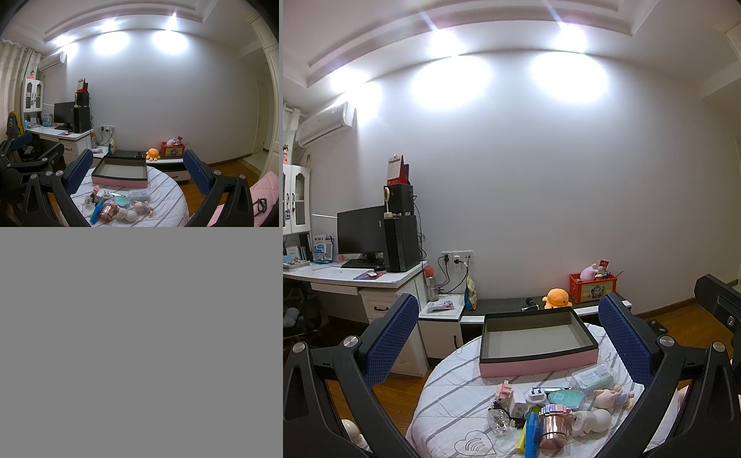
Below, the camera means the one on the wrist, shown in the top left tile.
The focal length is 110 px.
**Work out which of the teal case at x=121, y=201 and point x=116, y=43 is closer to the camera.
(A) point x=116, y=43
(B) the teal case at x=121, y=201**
(B)

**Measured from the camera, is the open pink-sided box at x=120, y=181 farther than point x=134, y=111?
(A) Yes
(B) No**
(B)

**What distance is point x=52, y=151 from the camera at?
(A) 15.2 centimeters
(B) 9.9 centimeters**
(B)

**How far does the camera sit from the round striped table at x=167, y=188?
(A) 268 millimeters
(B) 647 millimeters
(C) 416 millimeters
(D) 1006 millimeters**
(C)

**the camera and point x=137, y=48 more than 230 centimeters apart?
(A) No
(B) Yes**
(A)

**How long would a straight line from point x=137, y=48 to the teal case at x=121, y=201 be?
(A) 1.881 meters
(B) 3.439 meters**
(A)

